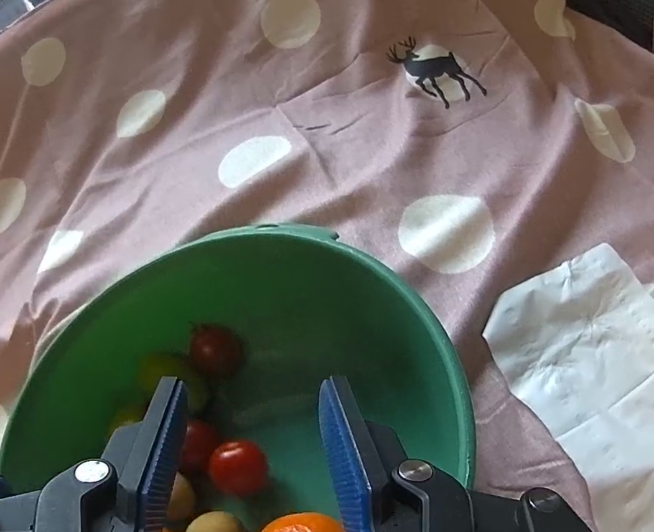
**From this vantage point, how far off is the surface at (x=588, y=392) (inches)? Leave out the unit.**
7.5

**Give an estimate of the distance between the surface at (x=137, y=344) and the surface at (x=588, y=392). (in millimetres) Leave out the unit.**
239

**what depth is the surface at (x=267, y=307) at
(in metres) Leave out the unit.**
0.221

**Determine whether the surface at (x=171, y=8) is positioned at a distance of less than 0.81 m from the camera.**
yes

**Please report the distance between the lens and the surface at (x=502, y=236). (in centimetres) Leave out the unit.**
25.2

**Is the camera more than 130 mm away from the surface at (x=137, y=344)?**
yes

